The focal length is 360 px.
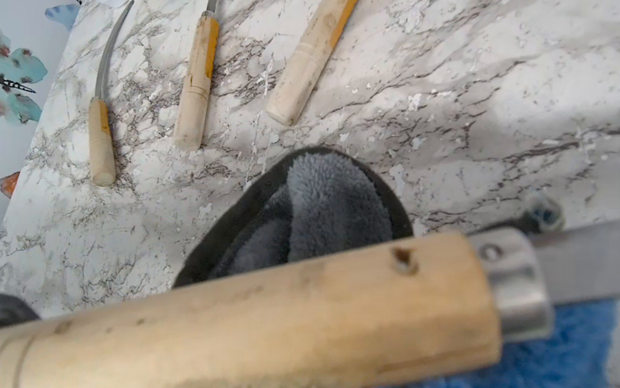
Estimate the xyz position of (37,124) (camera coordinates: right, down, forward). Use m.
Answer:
(-0.498, -0.119, 0.649)

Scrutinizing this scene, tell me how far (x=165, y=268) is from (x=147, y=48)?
0.280 metres

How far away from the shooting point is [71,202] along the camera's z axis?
439 mm

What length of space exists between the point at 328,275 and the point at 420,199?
0.473ft

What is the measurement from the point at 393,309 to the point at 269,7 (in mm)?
324

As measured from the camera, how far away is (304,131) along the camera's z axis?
26.1 centimetres

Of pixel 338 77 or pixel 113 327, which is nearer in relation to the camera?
pixel 113 327

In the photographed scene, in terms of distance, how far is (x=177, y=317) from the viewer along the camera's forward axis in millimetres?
65

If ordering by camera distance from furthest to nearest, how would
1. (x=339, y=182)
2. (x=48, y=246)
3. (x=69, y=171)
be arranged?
(x=69, y=171) → (x=48, y=246) → (x=339, y=182)

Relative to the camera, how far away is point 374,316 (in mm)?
62

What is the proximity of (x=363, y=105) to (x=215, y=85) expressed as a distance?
0.166 m

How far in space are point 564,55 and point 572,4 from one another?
0.028 meters

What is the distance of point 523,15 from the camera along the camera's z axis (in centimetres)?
19.8

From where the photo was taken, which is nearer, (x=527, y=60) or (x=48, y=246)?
(x=527, y=60)

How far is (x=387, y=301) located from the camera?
0.207 ft

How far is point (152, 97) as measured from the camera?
1.320 feet

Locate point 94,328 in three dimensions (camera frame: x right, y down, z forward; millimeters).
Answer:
(-41, 24, 67)

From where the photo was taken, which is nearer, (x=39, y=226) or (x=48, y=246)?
(x=48, y=246)

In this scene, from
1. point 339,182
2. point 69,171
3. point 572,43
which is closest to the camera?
point 339,182

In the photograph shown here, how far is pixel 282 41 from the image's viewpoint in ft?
1.001

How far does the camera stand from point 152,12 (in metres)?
0.469

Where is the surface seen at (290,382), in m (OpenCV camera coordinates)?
(-0.003, 0.030, 0.061)

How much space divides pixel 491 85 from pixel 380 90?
0.214 feet
